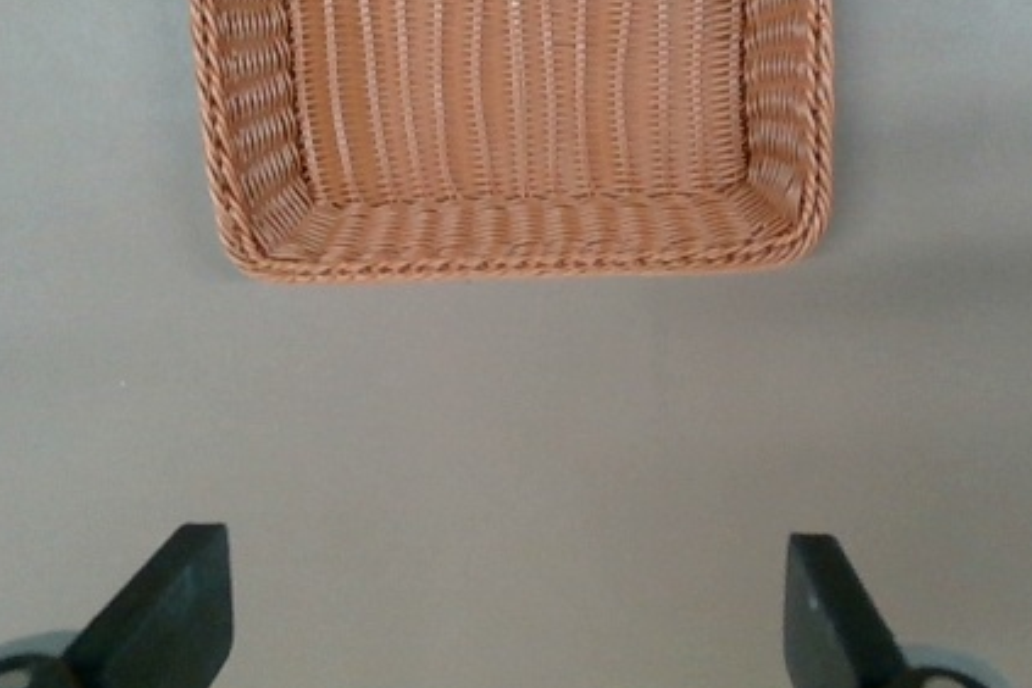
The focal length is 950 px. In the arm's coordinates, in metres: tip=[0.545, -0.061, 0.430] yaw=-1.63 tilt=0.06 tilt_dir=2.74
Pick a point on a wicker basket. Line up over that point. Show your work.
Wicker basket: pixel (498, 45)
Going straight down, the gripper lands at: (564, 242)
Error right in the picture ≈ -0.038 m
Error up in the picture ≈ 0.114 m
Picture right, in the arm's axes = (cos(yaw), sin(yaw)) = (cos(-1.63), sin(-1.63)) = (-0.059, -0.998)
Picture up, in the arm's axes = (-sin(yaw), cos(yaw)) = (0.998, -0.059)
Move = error right * picture right + error up * picture up = -0.038 * (-0.059, -0.998) + 0.114 * (0.998, -0.059) = (0.116, 0.031) m
Goal = tip + move = (0.545, -0.061) + (0.116, 0.031) = (0.661, -0.030) m
Length of the move = sqrt(0.116^2 + 0.031^2) = 0.120 m
Lined up before moving (within 0.02 m)? 0.120 >= 0.02, so no
